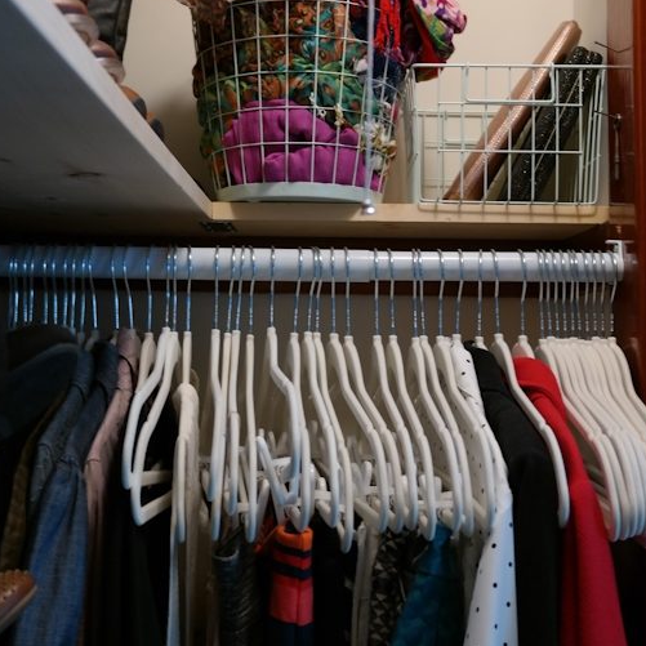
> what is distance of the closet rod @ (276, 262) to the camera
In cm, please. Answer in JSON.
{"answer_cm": 116.8}
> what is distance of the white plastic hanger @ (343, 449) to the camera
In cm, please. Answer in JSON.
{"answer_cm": 101.9}
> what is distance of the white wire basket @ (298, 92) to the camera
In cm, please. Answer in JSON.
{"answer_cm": 114.5}
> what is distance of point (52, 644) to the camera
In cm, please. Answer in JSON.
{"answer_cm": 88.5}
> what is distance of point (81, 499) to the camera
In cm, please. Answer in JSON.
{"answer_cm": 93.4}
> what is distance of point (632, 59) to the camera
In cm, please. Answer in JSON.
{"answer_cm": 116.5}
